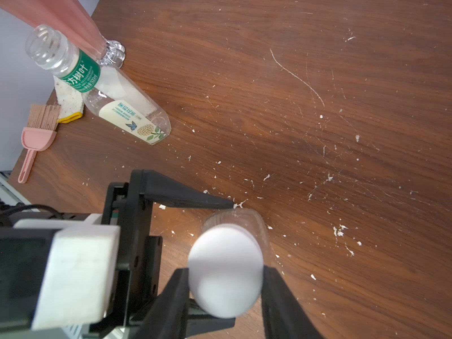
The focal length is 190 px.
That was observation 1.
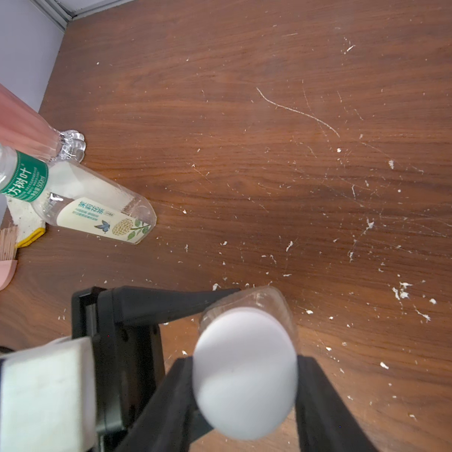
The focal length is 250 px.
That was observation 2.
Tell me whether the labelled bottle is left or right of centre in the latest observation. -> left
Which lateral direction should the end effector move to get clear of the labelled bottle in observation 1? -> right
